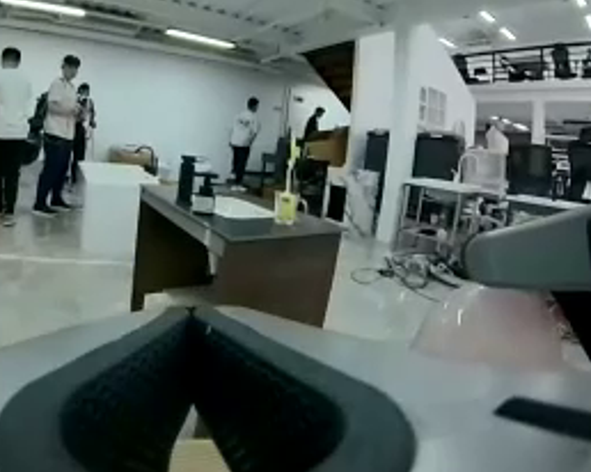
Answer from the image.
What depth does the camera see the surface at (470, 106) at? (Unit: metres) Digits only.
6.3
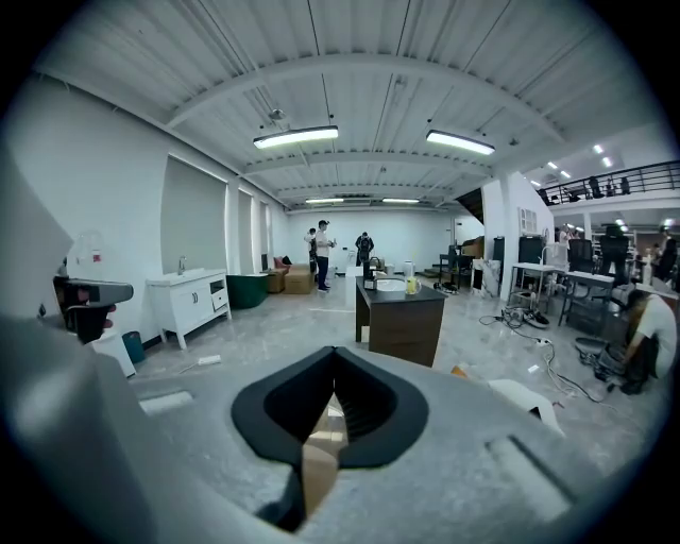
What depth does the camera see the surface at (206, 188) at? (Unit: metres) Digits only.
2.3
